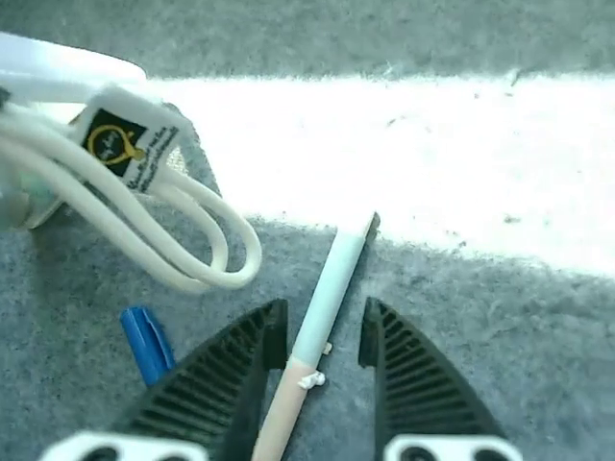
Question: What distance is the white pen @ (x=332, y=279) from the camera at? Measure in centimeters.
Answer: 18.2

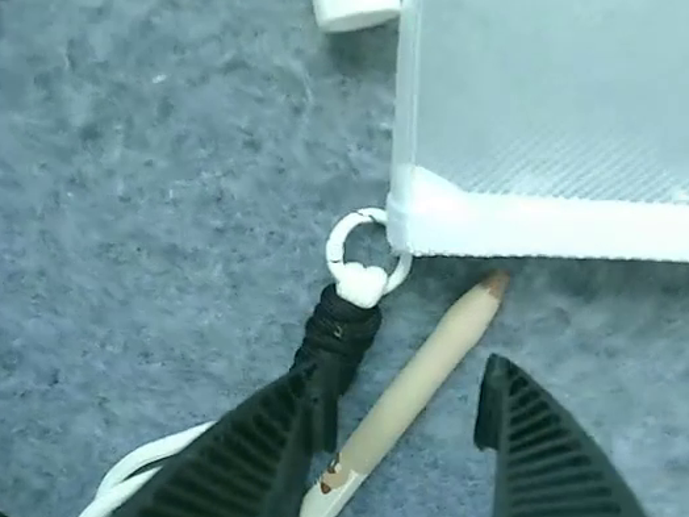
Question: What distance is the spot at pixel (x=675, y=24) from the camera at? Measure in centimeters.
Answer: 13.3

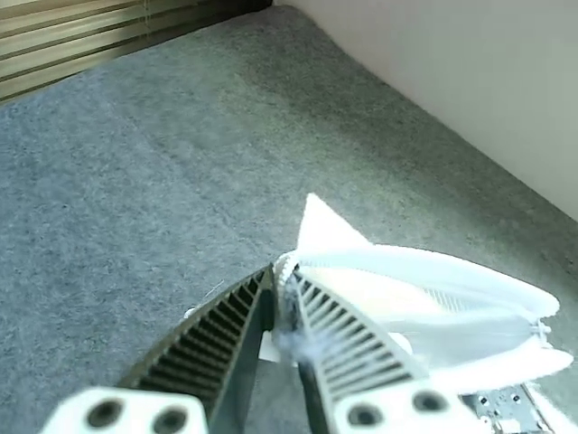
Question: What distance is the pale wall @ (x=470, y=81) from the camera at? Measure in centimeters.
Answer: 45.4

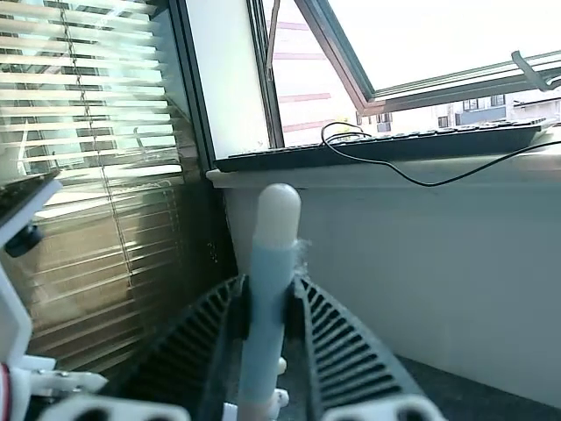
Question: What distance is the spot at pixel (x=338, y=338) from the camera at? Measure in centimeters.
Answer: 9.7

